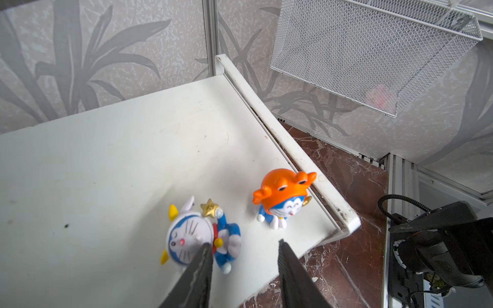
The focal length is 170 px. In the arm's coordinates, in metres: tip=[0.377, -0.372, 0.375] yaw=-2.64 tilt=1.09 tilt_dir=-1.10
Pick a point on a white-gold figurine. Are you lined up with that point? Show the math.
White-gold figurine: at (187, 240)
Going straight down, the gripper lands at: (241, 259)
Gap right in the image ≈ -0.030 m
Gap up in the image ≈ 0.005 m
Image right, in the arm's axes = (cos(yaw), sin(yaw)) = (cos(-2.64), sin(-2.64)) = (-0.877, -0.481)
Image up, in the arm's axes = (-sin(yaw), cos(yaw)) = (0.481, -0.877)
Move = gap right · image right + gap up · image up = -0.030 · (-0.877, -0.481) + 0.005 · (0.481, -0.877) = (0.029, 0.010) m
New position = tip + move = (0.377, -0.372) + (0.029, 0.010) = (0.406, -0.362) m
Length of the move = √(0.029² + 0.010²) = 0.031 m
Lined up (within 0.02 m)? 0.031 ≥ 0.02, so no
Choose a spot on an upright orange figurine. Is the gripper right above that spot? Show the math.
Upright orange figurine: at (280, 197)
Going straight down, the gripper lands at: (241, 259)
Gap right in the image ≈ 0.020 m
Gap up in the image ≈ 0.024 m
Image right, in the arm's axes = (cos(yaw), sin(yaw)) = (cos(-2.64), sin(-2.64)) = (-0.877, -0.481)
Image up, in the arm's axes = (-sin(yaw), cos(yaw)) = (0.481, -0.877)
Move = gap right · image right + gap up · image up = 0.020 · (-0.877, -0.481) + 0.024 · (0.481, -0.877) = (-0.006, -0.031) m
New position = tip + move = (0.377, -0.372) + (-0.006, -0.031) = (0.371, -0.403) m
Length of the move = √((-0.006)² + (-0.031)²) = 0.032 m
Lined up (within 0.02 m)? 0.032 ≥ 0.02, so no
